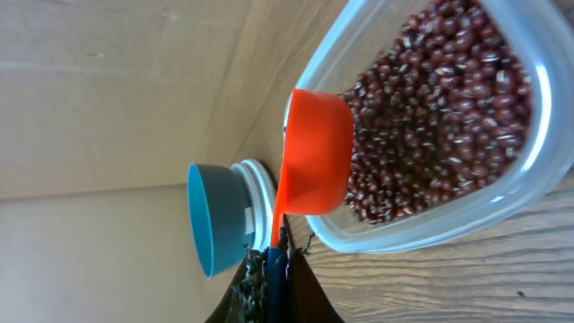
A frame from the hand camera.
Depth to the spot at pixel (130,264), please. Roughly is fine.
104 centimeters or so.
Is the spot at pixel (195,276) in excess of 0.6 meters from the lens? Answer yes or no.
Yes
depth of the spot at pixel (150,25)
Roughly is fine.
Depth: 45 centimeters.
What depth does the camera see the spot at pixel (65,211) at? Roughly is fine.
That's 100 centimeters.
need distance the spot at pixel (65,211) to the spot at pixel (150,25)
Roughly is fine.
Straight line: 87 centimeters.
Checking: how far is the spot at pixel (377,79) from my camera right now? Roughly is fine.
Roughly 18 centimeters.
